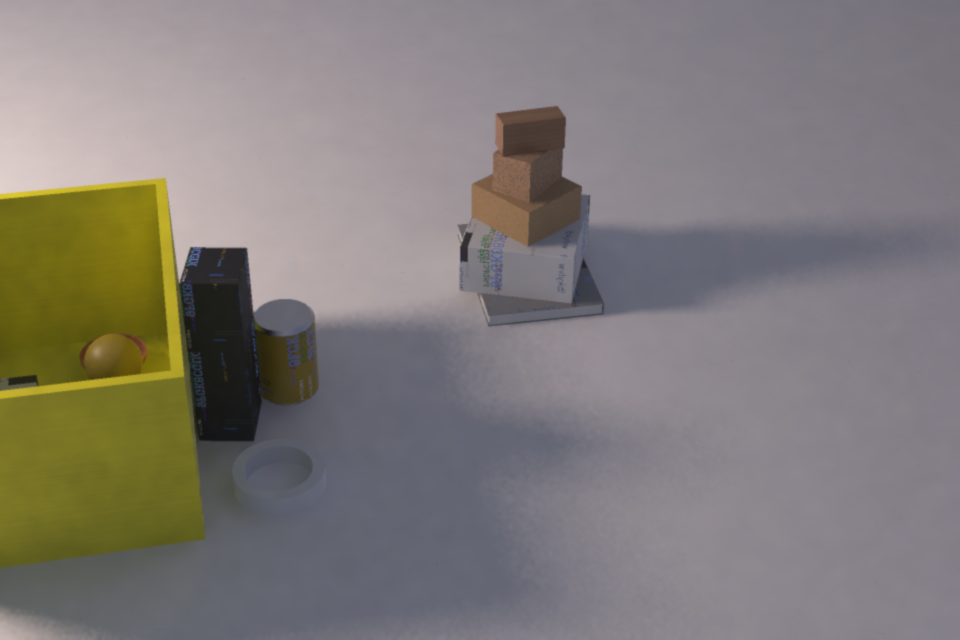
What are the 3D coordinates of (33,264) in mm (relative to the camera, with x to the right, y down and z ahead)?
(-540, -67, 1815)

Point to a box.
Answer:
(221,343)

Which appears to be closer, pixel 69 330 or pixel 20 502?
pixel 20 502

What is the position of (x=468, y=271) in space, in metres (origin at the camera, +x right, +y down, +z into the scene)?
(-0.015, -0.063, 1.949)

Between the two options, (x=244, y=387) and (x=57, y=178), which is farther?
(x=57, y=178)

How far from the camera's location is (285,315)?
176.0 cm

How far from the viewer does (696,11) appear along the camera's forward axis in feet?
9.029

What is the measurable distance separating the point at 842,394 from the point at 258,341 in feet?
2.319

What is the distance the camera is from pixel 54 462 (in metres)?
1.508

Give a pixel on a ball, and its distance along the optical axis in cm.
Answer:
(112, 357), 173.6 cm

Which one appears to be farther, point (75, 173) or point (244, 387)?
point (75, 173)

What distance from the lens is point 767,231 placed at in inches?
83.89

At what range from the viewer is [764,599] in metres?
1.545

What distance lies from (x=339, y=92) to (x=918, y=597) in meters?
1.325

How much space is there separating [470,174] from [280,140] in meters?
0.313

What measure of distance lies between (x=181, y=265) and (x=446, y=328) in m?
0.391

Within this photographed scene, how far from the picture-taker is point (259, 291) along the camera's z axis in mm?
1995

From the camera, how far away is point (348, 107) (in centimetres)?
242.9

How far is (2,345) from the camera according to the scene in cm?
187.1
